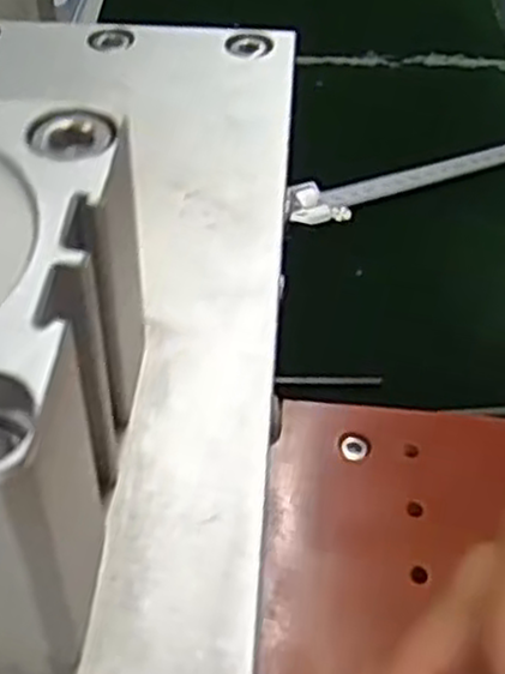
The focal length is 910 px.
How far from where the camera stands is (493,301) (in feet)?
1.60

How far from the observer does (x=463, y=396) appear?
0.44 meters

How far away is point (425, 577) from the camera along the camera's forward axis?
10.25 inches

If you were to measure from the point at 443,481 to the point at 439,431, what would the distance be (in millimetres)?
17

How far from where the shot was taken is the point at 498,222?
525 millimetres

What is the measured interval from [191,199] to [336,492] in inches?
5.62

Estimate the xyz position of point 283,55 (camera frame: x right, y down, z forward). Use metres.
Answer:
(0.006, -0.059, 0.188)

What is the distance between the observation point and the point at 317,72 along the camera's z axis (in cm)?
61.8

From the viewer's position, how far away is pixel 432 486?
0.28m

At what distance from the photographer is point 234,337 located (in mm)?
137

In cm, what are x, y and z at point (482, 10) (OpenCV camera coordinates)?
(16.8, -24.1, 66.7)

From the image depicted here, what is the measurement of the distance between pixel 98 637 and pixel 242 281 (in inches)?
2.35

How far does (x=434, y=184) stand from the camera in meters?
0.54

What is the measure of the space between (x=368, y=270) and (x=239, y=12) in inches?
12.30

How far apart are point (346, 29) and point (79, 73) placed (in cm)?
53.4

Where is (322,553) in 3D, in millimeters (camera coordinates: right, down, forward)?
(19, 59, 263)

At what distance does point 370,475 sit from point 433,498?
0.02 meters

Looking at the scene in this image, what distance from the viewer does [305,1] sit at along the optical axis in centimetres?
69.3
